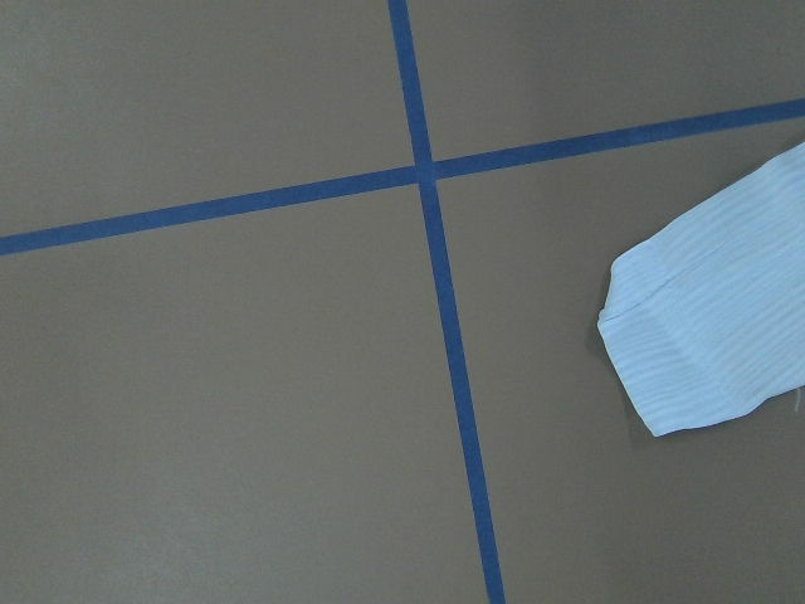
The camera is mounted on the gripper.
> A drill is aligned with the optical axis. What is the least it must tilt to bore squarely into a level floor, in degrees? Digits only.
4
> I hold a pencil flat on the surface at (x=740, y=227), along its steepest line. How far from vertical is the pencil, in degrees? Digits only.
88
